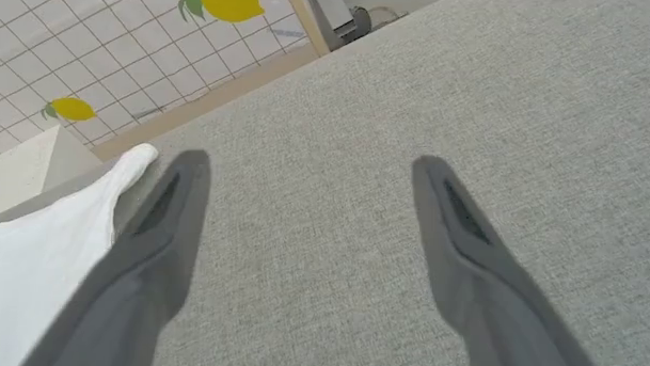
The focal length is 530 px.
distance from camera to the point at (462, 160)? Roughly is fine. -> 24 centimeters
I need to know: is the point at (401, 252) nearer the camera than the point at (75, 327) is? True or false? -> false
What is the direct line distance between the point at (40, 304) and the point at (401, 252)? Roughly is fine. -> 20 centimeters
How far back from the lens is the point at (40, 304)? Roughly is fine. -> 29 centimeters
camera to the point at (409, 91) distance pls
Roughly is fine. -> 28 centimeters
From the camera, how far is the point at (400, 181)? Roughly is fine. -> 25 centimeters
